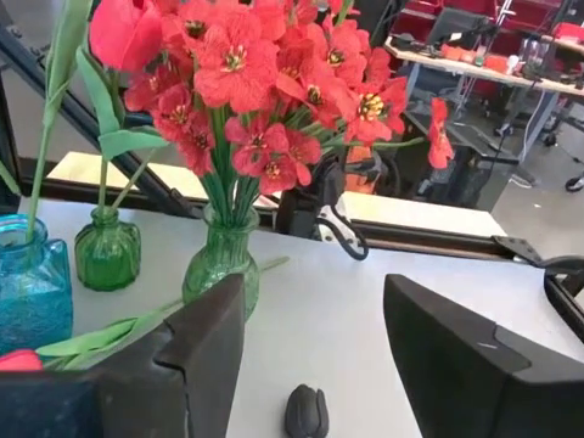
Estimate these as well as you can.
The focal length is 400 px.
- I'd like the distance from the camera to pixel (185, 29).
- 19.1 cm
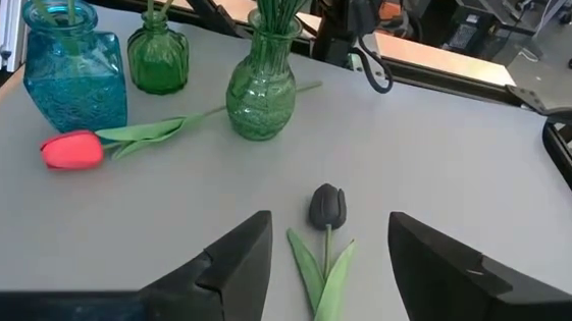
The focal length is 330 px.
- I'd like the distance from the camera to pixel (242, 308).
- 7.0 cm
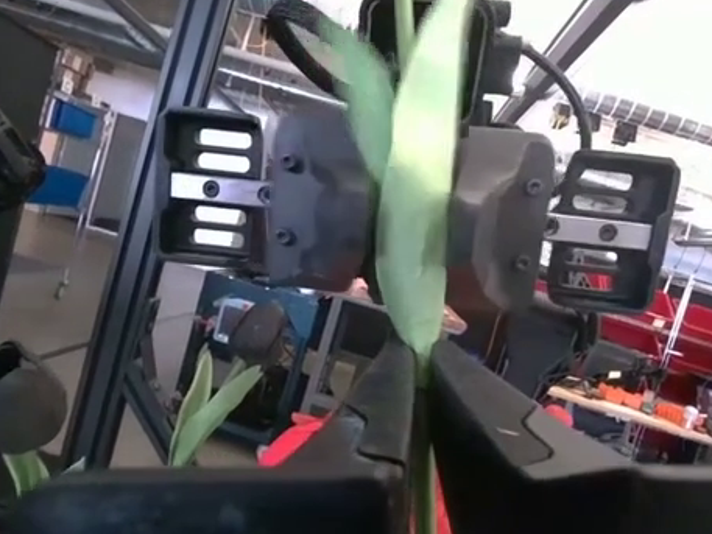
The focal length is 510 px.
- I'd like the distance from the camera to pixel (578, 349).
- 48.5 cm
